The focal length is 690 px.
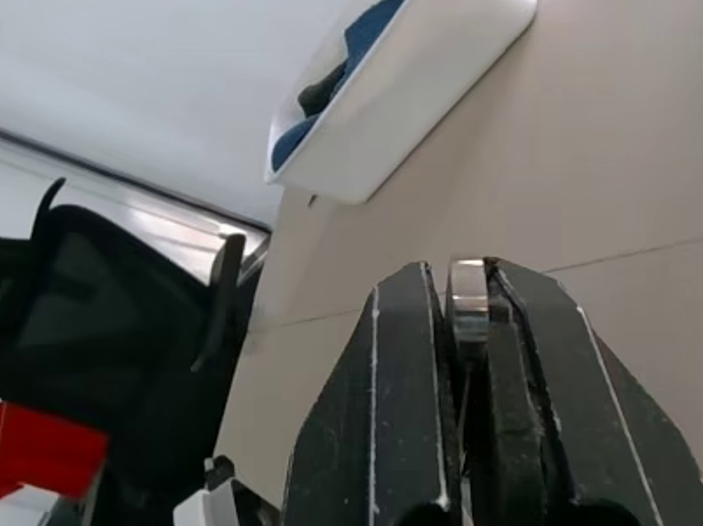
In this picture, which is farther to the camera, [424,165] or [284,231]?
[284,231]

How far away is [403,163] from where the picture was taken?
0.594 metres

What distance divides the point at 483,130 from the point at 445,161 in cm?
4.5

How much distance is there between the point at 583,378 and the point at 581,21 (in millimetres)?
416

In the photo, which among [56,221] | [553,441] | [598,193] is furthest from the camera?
[56,221]

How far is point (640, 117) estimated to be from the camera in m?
0.355

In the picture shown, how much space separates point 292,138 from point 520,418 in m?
0.499

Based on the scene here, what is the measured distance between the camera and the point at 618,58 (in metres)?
0.385

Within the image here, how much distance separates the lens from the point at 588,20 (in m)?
0.420

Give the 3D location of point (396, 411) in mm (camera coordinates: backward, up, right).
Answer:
(-65, -14, 4)

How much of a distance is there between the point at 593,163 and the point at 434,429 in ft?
1.134

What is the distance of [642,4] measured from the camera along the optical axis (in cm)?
38.1

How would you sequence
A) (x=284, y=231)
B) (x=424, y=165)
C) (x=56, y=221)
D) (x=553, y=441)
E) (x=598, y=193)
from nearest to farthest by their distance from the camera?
(x=553, y=441)
(x=598, y=193)
(x=424, y=165)
(x=284, y=231)
(x=56, y=221)

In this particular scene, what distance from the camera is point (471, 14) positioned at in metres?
0.462

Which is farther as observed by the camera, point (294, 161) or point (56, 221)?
point (56, 221)

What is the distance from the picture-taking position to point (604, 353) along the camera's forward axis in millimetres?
70

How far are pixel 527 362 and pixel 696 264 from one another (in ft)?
0.853

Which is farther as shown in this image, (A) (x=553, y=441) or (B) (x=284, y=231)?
(B) (x=284, y=231)

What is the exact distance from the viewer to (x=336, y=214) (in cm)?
69.7

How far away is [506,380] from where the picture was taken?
0.069 m

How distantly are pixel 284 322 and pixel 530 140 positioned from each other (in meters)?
0.375

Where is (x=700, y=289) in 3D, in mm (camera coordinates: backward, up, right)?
(-290, -11, 150)

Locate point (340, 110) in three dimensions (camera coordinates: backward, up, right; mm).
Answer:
(-523, 116, -8)
